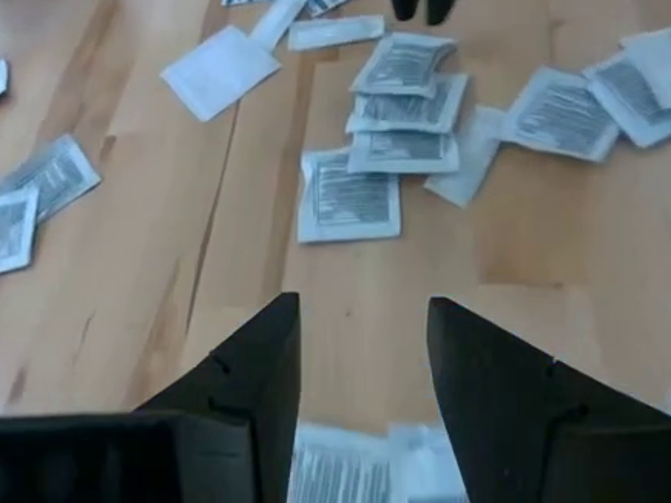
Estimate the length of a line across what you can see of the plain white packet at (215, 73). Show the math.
True size ≈ 5.9 cm
Edges: (181, 100), (255, 43)
Size in pixels = √((255 − 181)² + (100 − 43)²) = 93 px
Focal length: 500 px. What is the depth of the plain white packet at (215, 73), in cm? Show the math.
Distance = focal length × true size / size in pixels = 500 × 5.9 / 93 = 31.7 cm
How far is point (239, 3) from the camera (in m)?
0.34
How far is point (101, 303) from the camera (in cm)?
25.0
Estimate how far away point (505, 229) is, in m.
0.22
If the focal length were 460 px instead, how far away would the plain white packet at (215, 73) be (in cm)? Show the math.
Distance = focal length × true size / size in pixels = 460 × 5.9 / 93 = 29.2 cm
